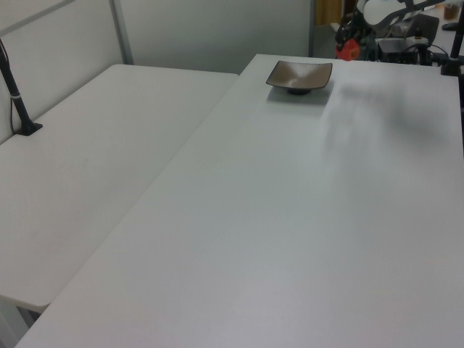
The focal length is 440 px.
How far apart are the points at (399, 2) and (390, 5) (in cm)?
2.8
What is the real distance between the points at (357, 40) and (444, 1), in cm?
45.3
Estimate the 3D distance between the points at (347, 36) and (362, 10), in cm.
11.9
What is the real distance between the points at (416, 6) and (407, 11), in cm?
2.7
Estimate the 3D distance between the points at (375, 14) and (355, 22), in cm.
20.4
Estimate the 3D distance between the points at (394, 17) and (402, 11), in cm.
3.1
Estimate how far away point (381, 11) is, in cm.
116.9
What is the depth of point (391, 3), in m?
1.143
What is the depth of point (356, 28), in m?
1.415
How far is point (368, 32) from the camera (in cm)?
147.3
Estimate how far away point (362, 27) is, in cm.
138.5
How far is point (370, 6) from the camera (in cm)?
118.8
